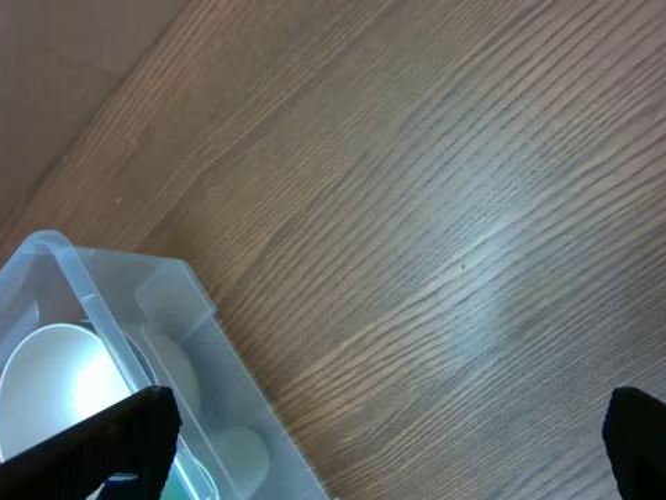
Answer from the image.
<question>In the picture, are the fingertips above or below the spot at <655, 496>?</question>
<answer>above</answer>
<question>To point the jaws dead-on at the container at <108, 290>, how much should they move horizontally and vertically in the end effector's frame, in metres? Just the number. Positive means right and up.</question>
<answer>[-0.210, -0.098]</answer>
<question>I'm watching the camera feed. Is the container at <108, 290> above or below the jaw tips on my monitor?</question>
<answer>above</answer>
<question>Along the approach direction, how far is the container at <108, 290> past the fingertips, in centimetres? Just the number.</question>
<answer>22.1</answer>
